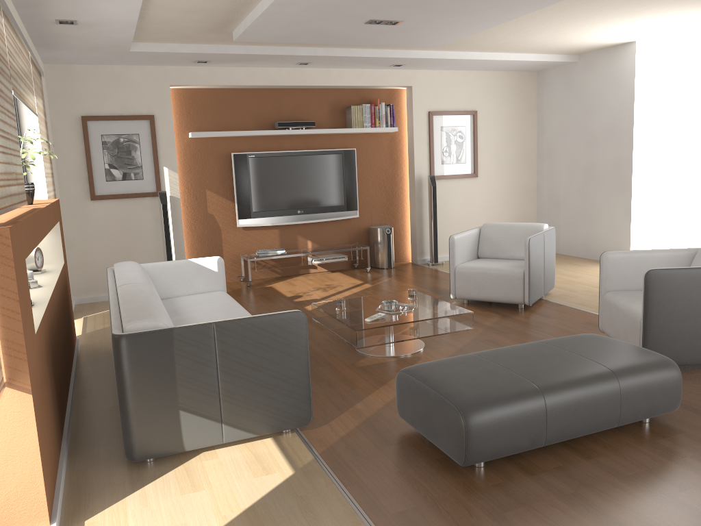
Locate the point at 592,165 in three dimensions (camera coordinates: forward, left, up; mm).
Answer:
(7694, -3067, 1236)

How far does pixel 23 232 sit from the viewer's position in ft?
8.15

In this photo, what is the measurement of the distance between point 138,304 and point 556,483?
2.15 meters

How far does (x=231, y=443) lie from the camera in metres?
3.07

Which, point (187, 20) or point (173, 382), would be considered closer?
point (173, 382)

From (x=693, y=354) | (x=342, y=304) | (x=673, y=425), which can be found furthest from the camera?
(x=342, y=304)

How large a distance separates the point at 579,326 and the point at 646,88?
3.71 metres

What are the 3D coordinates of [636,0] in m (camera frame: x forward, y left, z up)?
(5.04, -2.37, 2.18)

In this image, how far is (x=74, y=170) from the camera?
6420 mm

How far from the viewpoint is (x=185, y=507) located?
2499 millimetres

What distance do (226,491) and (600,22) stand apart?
544 cm

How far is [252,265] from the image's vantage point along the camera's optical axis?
7.54 m

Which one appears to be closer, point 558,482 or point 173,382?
point 558,482

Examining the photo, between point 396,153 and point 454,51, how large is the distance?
5.16ft

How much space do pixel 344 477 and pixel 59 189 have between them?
5086 millimetres

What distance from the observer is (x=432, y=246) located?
7.96 m

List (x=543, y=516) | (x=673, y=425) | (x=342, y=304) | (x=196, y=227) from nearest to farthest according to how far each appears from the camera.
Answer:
(x=543, y=516) < (x=673, y=425) < (x=342, y=304) < (x=196, y=227)

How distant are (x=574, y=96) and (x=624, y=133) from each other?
1.00 meters

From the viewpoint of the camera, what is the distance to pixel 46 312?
9.78 feet

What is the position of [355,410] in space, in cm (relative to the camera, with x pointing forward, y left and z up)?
(340, -3, -83)

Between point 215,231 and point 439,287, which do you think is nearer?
point 439,287

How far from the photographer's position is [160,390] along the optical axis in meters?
2.80

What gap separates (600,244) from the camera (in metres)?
7.71
